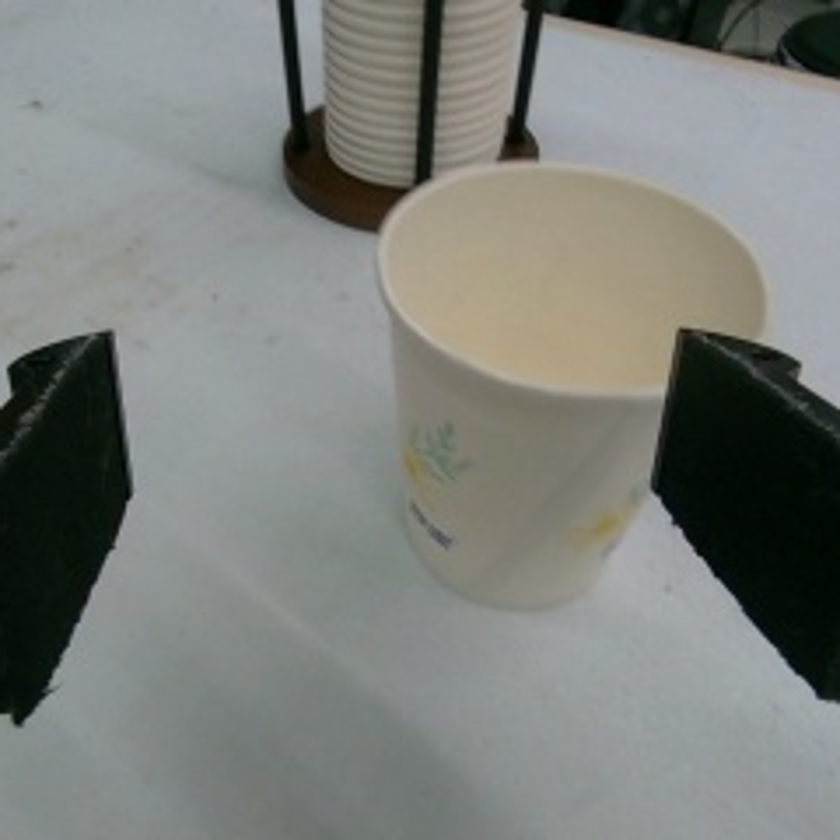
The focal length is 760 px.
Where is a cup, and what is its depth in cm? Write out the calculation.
Location: (551, 264)
Opposite edges: (406, 523), (636, 184)
Apparent size = √((636 - 406)² + (523 - 184)²) = 410 px
Real size ≈ 9.0 cm
Depth = focal length × real size / apparent size = 760 × 9.0 / 410 = 16.7 cm
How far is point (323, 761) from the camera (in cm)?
15.7
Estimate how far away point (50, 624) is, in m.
0.084
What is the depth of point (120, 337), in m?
0.251
